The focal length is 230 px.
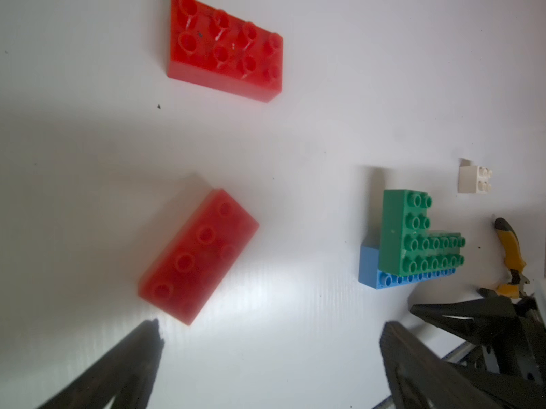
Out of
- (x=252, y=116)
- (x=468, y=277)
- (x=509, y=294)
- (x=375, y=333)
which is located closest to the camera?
(x=252, y=116)

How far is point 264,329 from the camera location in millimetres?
164

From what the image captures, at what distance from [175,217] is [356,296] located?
168 millimetres

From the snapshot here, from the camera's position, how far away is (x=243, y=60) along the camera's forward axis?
4.88 inches

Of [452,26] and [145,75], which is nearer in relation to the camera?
[145,75]

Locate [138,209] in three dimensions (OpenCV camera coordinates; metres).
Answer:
(-0.073, 0.003, 0.124)

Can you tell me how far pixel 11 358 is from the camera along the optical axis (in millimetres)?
103

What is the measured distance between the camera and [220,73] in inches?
4.79

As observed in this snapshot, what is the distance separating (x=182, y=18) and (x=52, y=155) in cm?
8.7

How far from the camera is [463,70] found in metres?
0.28

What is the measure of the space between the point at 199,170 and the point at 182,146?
1.6 centimetres

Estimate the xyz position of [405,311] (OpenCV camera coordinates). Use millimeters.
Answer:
(142, 107, 246)

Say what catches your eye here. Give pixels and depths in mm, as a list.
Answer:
- white brick (474,180): 277 mm

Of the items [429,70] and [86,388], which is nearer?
[86,388]

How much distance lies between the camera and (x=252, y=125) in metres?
0.15

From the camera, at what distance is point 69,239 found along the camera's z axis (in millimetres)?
111

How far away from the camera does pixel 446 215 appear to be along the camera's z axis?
0.916 ft

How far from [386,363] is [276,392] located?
11.6cm
